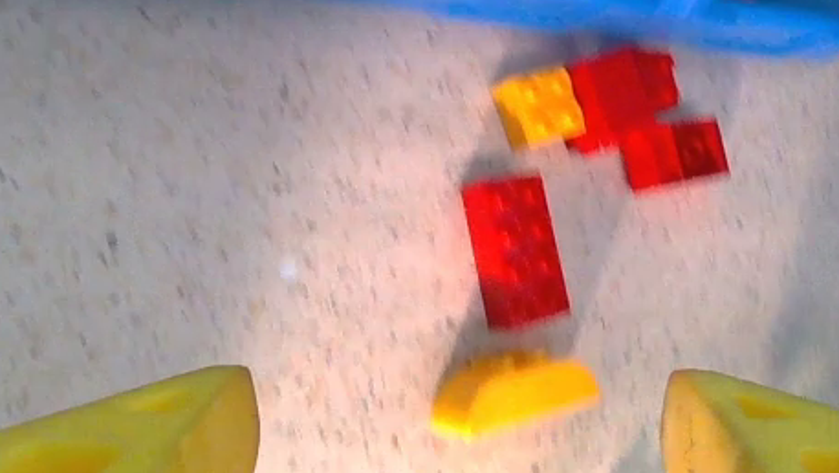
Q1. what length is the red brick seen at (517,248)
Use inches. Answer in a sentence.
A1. From one end to the other, the red brick seen at (517,248) is roughly 2.4 inches.

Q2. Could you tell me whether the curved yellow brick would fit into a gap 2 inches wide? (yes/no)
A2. Yes.

